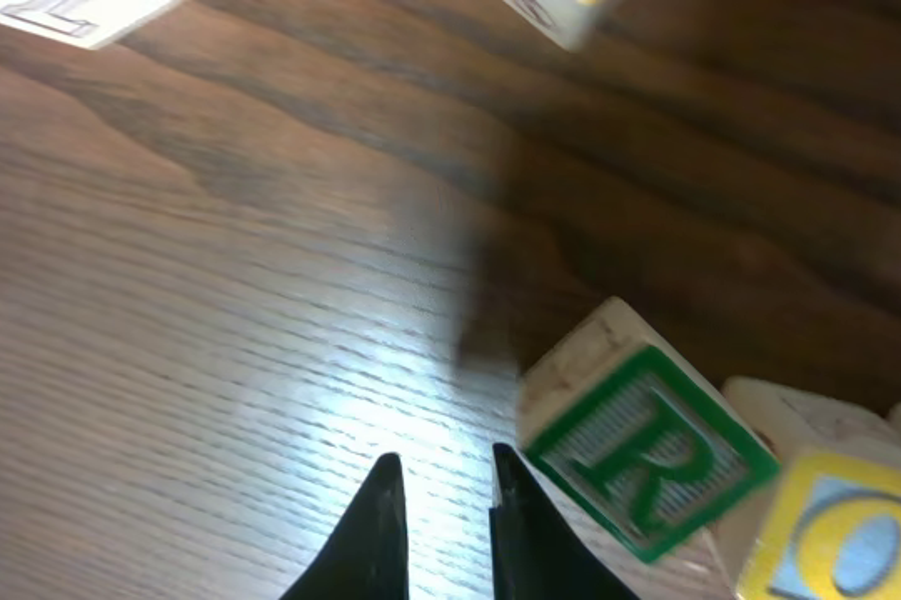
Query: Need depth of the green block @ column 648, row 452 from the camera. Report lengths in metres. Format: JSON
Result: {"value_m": 0.085}
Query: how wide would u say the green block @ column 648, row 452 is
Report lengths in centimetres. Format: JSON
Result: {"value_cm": 2.8}
